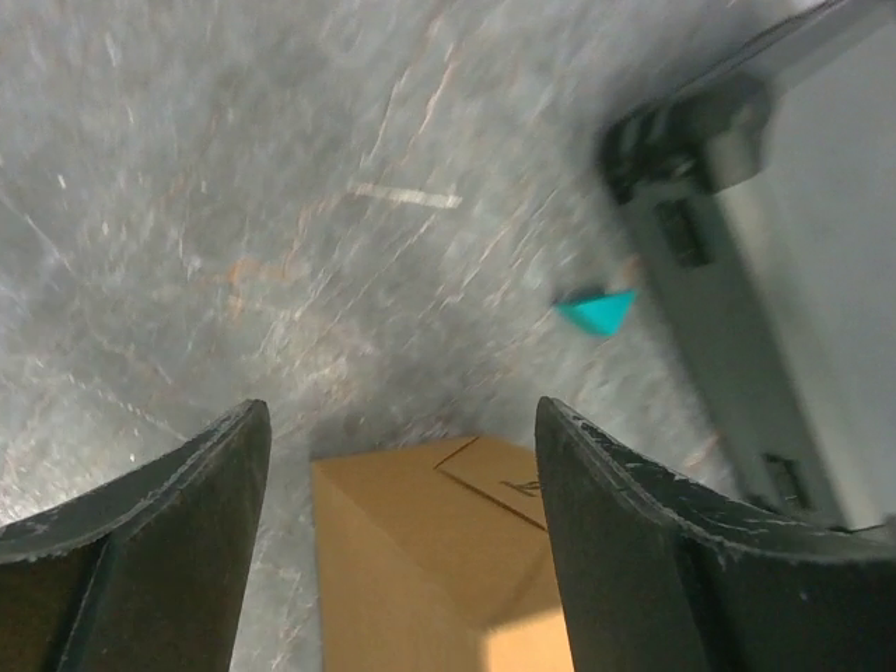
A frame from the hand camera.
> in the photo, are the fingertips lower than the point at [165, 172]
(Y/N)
Y.
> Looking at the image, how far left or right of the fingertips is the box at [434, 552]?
Right by 1.1cm.
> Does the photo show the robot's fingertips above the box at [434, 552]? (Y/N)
Y.
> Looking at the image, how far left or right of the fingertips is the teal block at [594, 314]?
Right by 11.7cm.
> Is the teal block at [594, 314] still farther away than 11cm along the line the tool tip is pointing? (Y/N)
Y.
